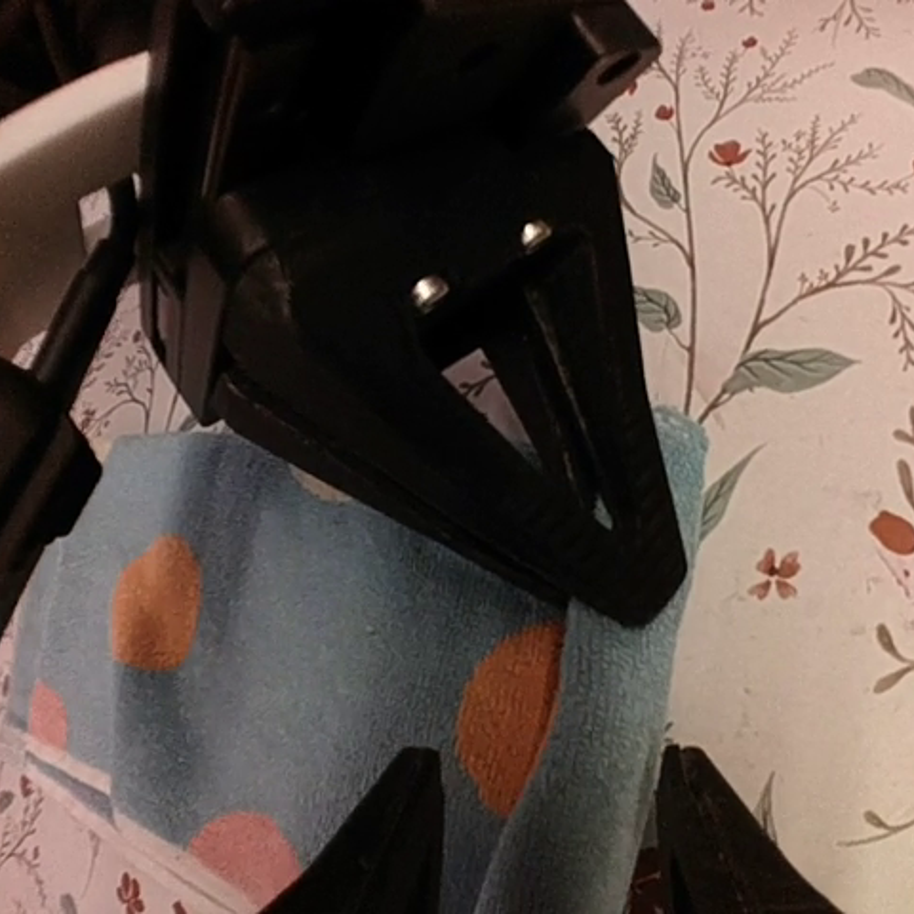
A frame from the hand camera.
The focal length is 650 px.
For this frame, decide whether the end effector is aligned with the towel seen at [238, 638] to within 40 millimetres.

no

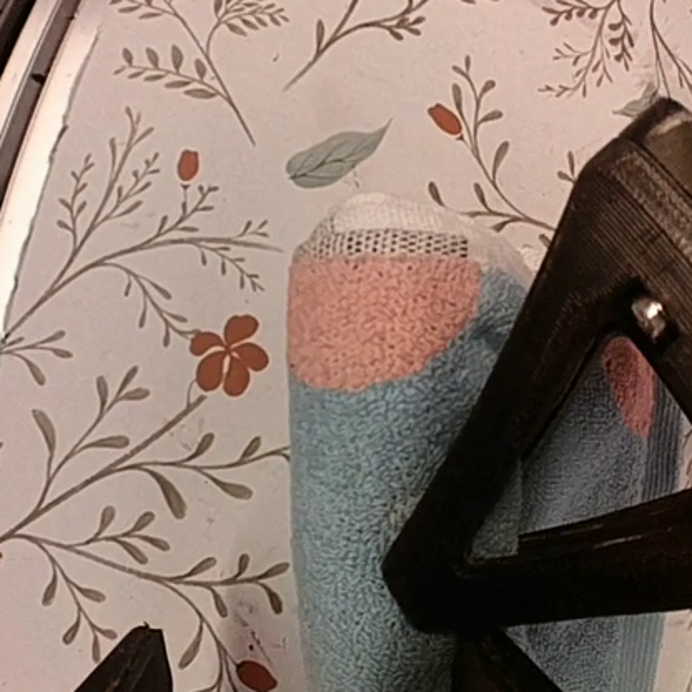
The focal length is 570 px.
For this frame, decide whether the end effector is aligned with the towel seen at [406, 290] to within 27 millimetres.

no

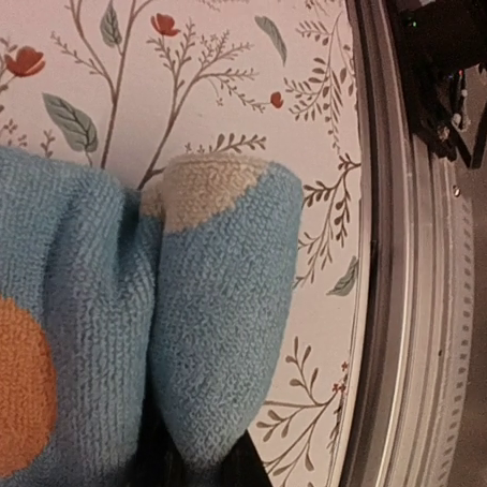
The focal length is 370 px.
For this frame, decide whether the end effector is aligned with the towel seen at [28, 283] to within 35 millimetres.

no

